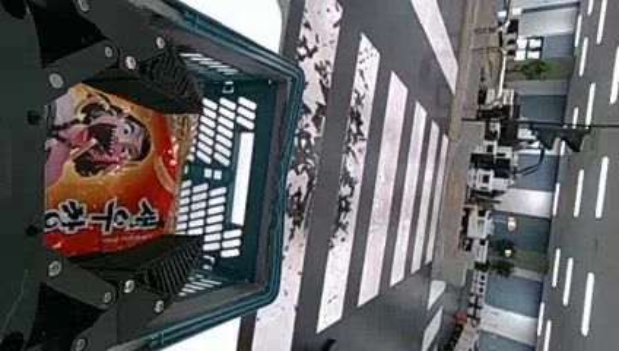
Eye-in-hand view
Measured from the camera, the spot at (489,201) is 8.9 m away.
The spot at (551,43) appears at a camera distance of 11.8 m.
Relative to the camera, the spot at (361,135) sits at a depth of 2.6 m.
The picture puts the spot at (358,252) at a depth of 2.8 m.
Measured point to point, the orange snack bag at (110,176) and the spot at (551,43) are 15.6 m apart.
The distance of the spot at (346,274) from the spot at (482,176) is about 6.8 m.
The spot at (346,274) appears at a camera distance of 2.6 m.
